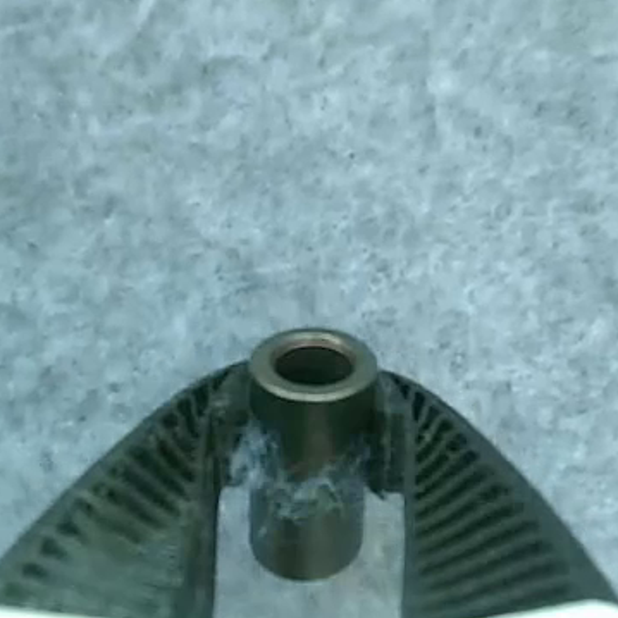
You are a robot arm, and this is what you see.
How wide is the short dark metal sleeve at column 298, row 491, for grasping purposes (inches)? 0.6 in.
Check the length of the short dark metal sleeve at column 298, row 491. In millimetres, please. 39 mm.
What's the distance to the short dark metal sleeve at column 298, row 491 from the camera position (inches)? 4.4 in.
